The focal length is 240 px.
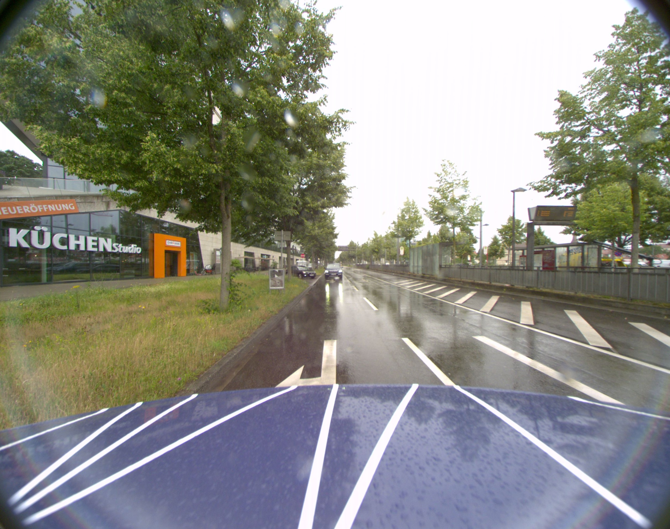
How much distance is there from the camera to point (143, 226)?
35096mm

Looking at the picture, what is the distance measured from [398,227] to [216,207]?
2288 cm

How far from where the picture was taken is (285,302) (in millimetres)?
9261

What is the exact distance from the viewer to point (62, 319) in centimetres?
586

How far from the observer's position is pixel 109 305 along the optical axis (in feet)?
24.5

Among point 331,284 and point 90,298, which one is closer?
point 90,298

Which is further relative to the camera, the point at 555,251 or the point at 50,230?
the point at 555,251

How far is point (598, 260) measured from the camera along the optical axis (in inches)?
717

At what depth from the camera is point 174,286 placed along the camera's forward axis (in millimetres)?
11978

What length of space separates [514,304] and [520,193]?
17.3 ft

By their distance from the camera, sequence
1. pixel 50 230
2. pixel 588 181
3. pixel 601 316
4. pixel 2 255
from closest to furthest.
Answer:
pixel 601 316 → pixel 588 181 → pixel 2 255 → pixel 50 230

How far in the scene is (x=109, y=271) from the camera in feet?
90.5

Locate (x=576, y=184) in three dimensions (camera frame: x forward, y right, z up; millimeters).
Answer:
(8219, 8384, 2900)

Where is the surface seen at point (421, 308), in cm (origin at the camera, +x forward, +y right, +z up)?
(852, 310, -150)

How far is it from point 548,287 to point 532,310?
192 centimetres

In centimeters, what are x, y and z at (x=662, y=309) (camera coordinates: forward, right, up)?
(600, 832, -107)

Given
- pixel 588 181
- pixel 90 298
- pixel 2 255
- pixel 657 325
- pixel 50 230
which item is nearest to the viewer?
pixel 657 325

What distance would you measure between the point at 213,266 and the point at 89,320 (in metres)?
25.7

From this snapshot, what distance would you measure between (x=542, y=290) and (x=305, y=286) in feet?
40.2

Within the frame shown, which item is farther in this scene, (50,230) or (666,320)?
(50,230)

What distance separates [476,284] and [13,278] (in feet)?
103

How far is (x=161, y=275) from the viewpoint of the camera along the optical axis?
70.0 feet

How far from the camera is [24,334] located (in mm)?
4541
